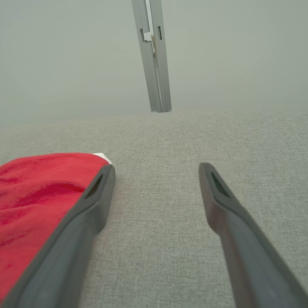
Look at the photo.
**Question:** Depth reading at the spot at (130, 195)? [centimetres]
**Answer:** 24.5 centimeters

**Question:** Depth reading at the garment at (20, 205)? [centimetres]
**Answer:** 19.4 centimeters

**Question:** Depth reading at the spot at (8, 153)? [centimetres]
**Answer:** 37.3 centimeters

**Question:** Depth reading at the spot at (173, 51)? [centimetres]
**Answer:** 63.2 centimeters

**Question:** Depth reading at the spot at (271, 26)? [centimetres]
**Answer:** 55.5 centimeters

**Question:** Depth reading at the spot at (296, 183)? [centimetres]
**Answer:** 23.0 centimeters

